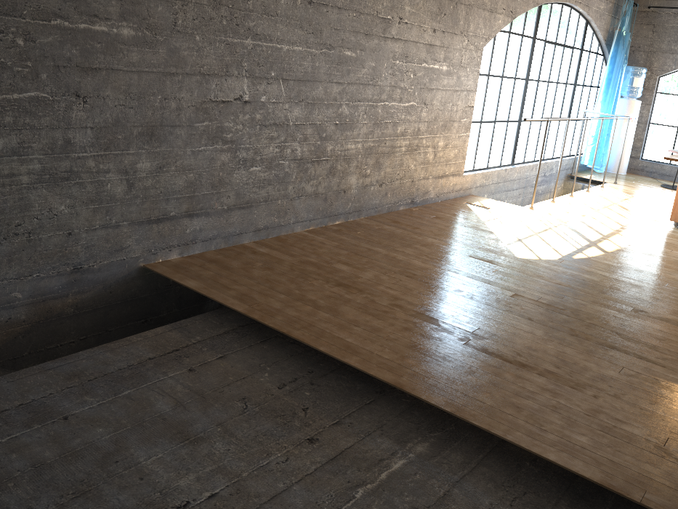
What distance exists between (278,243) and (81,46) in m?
1.67

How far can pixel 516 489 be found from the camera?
2085 mm

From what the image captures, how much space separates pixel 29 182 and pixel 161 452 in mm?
1391

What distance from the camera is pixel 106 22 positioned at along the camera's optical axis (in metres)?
2.78

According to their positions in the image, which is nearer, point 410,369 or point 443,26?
point 410,369

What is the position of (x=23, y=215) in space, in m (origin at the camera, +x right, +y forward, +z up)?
(-1.36, 2.76, 0.17)

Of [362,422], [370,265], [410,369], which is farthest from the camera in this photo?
[370,265]

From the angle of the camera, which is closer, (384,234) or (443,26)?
(384,234)

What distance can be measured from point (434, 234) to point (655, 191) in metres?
4.48

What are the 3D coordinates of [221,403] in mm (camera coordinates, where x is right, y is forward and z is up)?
(-420, 2346, -527)

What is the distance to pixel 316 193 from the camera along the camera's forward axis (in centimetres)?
431

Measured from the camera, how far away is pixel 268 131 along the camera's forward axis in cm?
378

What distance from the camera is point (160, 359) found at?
2592 mm

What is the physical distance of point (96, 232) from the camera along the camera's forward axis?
307 cm

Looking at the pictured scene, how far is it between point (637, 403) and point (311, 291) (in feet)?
5.03

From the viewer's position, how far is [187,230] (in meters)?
3.51

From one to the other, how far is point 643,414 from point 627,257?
2.41 m

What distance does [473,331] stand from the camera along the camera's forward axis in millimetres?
3018

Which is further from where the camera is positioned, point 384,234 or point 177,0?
point 384,234

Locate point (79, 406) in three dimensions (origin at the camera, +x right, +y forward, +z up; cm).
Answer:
(-88, 222, -51)

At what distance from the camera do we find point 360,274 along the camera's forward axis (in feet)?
11.8

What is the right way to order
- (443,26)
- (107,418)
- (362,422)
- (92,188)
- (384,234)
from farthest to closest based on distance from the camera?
1. (443,26)
2. (384,234)
3. (92,188)
4. (362,422)
5. (107,418)

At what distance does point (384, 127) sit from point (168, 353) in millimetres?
2683
